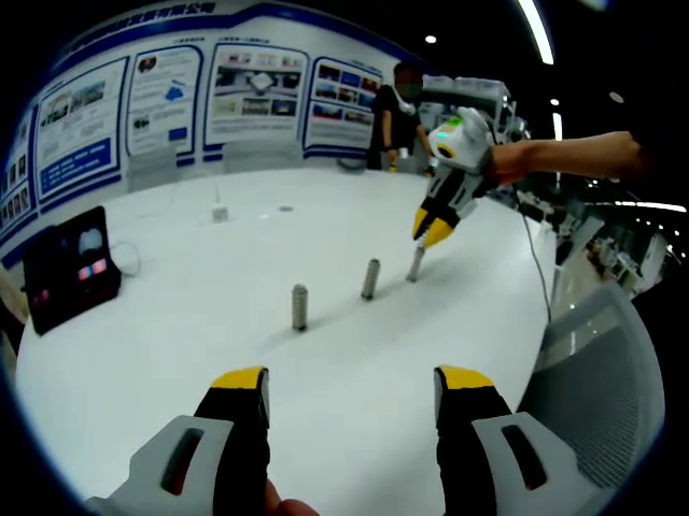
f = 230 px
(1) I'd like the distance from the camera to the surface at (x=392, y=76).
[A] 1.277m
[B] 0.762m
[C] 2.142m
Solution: [C]
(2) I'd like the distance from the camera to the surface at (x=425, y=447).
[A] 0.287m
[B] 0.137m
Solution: [B]
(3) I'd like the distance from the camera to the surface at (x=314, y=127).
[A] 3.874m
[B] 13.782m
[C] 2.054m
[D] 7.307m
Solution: [C]
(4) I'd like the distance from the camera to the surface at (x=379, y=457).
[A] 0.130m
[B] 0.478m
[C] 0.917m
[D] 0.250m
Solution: [A]
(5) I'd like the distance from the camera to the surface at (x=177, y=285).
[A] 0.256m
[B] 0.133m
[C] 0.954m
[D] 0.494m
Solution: [A]
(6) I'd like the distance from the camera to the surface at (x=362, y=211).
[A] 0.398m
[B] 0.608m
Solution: [B]
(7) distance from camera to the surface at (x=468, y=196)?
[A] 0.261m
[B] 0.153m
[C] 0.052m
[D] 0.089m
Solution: [A]
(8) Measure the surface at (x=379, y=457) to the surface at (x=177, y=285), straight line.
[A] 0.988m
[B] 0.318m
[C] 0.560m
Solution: [B]
